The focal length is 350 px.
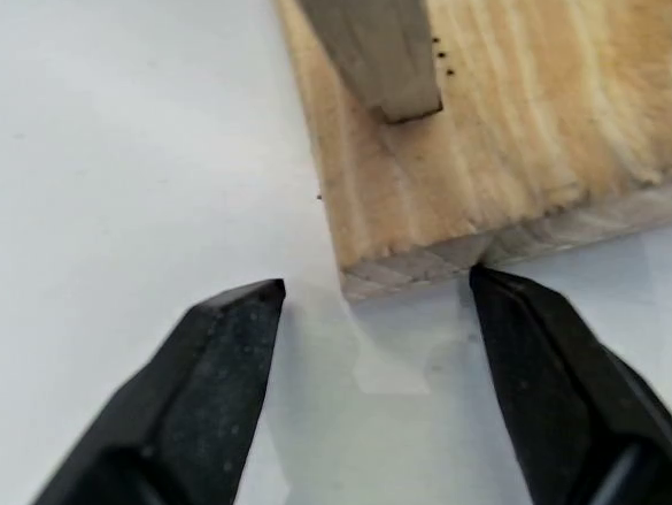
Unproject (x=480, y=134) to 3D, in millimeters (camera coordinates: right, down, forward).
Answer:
(32, -26, 76)

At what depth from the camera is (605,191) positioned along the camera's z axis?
69mm

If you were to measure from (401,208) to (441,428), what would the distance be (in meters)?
0.058

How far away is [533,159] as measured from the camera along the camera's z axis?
0.073 metres

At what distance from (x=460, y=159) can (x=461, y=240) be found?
1.8cm

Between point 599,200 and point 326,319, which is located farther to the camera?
point 326,319

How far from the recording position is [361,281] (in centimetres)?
8.7

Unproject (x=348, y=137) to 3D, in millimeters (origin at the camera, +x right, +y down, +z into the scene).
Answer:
(3, -28, 85)

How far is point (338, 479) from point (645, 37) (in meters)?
0.128

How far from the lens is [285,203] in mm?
112

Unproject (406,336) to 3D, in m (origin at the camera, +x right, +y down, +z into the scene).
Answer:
(0.020, 0.024, 0.096)

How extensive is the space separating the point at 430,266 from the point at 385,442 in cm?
4.8

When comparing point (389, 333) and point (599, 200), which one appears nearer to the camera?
point (599, 200)

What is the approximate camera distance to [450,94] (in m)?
0.081

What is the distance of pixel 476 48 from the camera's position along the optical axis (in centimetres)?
8.5

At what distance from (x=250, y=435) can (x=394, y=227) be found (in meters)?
0.055

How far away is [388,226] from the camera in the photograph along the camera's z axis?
7.6 cm

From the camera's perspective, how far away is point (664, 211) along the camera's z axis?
0.081 metres

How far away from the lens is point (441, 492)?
82 mm

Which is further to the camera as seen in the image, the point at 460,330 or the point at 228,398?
the point at 460,330

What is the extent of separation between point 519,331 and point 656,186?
4.2 centimetres
